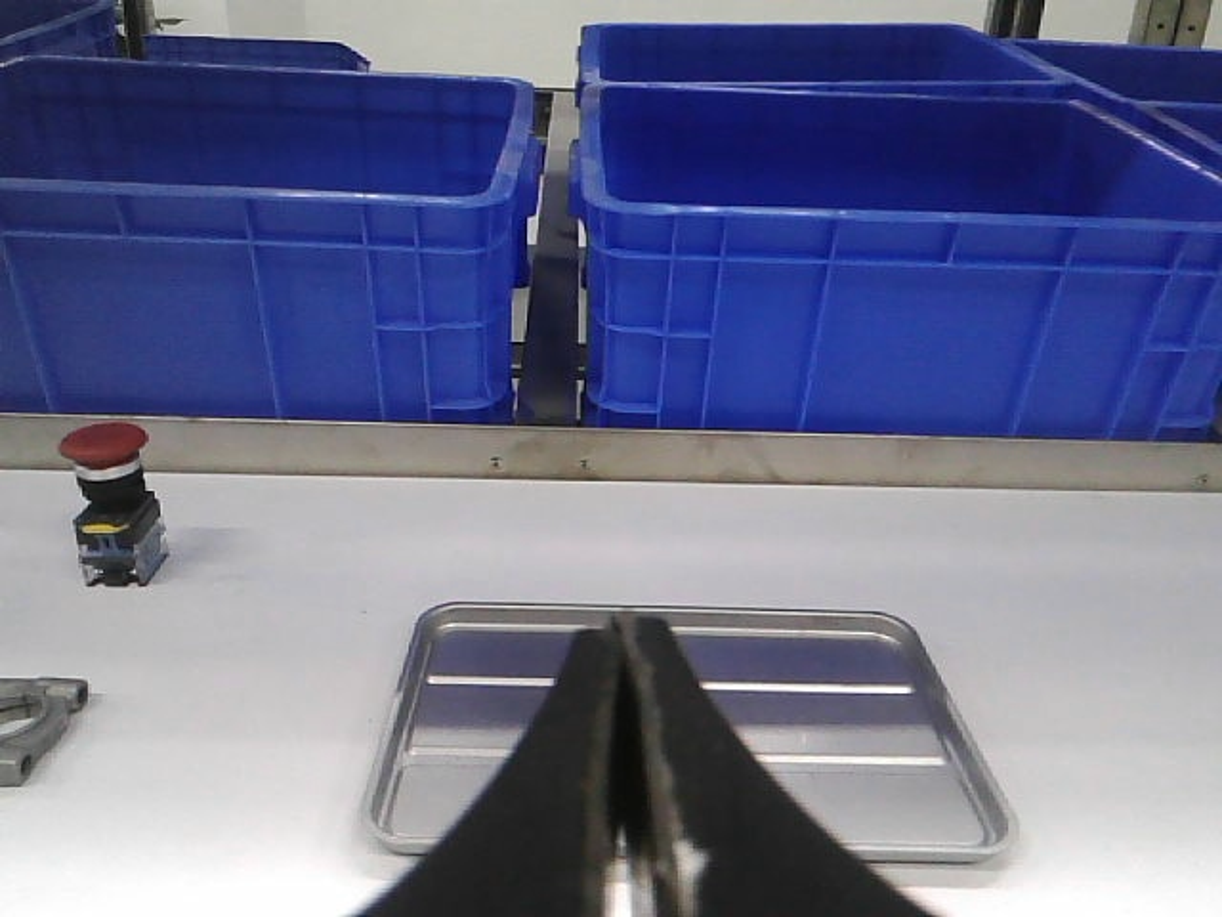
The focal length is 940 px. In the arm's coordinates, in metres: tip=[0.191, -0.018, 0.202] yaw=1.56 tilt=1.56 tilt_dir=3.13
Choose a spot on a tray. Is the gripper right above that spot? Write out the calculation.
Tray: at (833, 696)
Where the gripper would land: below the image
Offset right in the image ≈ 0.102 m
Offset up in the image ≈ 0.249 m
Image right, in the arm's axes = (cos(yaw), sin(yaw)) = (cos(1.56), sin(1.56)) = (0.011, 1.000)
Image up, in the arm's axes = (-sin(yaw), cos(yaw)) = (-1.000, 0.011)
Move = offset right · image right + offset up · image up = 0.102 · (0.011, 1.000) + 0.249 · (-1.000, 0.011) = (-0.248, 0.105) m
Goal = tip + move = (0.191, -0.018) + (-0.248, 0.105) = (-0.057, 0.087) m
Distance to move = √((-0.248)² + 0.105²) = 0.269 m
Lined up (within 0.02 m)? 0.269 ≥ 0.02, so no
